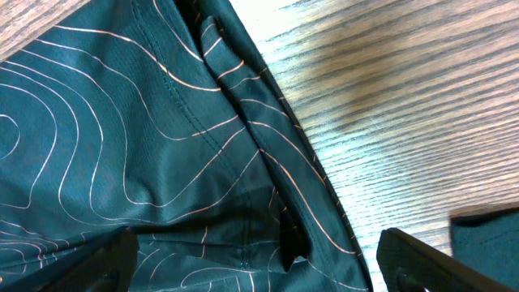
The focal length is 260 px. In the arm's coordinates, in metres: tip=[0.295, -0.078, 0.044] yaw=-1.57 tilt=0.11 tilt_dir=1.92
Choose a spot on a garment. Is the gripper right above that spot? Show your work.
Garment: at (154, 143)
Spot straight below the gripper: (267, 167)
Gap right in the picture ≈ -0.062 m
Gap up in the picture ≈ 0.010 m
Picture right, in the arm's axes = (cos(yaw), sin(yaw)) = (cos(-1.57), sin(-1.57)) = (0.001, -1.000)
Picture up, in the arm's axes = (-sin(yaw), cos(yaw)) = (1.000, 0.001)
Move = gap right × picture right + gap up × picture up = -0.062 × (0.001, -1.000) + 0.010 × (1.000, 0.001) = (0.010, 0.062) m
New position = tip + move = (0.295, -0.078) + (0.010, 0.062) = (0.305, -0.016) m
Distance to move = √(0.010² + 0.062²) = 0.063 m
Lined up (within 0.02 m)? 0.063 ≥ 0.02, so no
